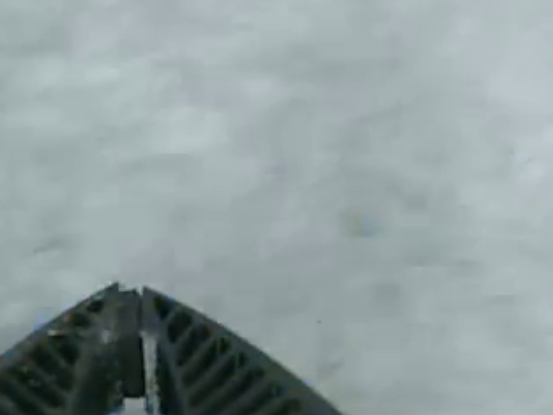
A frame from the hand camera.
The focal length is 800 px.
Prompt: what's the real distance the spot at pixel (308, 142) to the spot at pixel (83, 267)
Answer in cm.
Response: 6.3

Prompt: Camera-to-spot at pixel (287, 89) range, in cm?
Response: 19.0

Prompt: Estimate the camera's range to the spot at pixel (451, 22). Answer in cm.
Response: 21.9

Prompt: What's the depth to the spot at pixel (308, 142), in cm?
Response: 19.1

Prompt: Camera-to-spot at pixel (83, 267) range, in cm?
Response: 16.0

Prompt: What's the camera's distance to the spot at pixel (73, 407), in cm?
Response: 10.1

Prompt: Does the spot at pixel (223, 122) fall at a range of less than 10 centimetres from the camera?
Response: no

